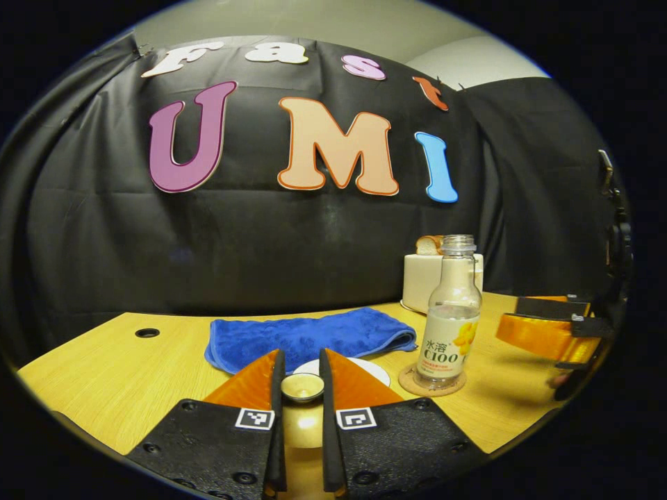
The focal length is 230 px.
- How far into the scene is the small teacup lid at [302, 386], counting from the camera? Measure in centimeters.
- around 10.0 cm
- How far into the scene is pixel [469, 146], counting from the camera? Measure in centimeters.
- around 77.7 cm
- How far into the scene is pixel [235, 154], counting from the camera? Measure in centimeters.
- around 44.1 cm
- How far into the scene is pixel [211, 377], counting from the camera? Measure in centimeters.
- around 20.2 cm
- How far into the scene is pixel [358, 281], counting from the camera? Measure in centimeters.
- around 57.1 cm
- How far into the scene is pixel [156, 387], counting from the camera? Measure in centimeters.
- around 14.4 cm
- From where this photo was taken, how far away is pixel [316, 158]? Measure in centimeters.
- around 50.9 cm
